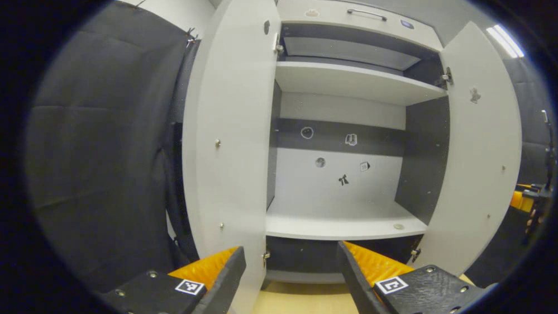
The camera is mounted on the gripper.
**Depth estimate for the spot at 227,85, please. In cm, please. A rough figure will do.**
17 cm

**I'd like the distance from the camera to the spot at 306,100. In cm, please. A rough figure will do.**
62 cm

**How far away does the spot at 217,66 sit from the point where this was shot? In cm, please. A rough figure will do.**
14 cm

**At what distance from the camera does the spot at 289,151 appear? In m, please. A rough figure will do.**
0.66 m

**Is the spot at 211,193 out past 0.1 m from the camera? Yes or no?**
yes

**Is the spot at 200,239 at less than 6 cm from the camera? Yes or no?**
no

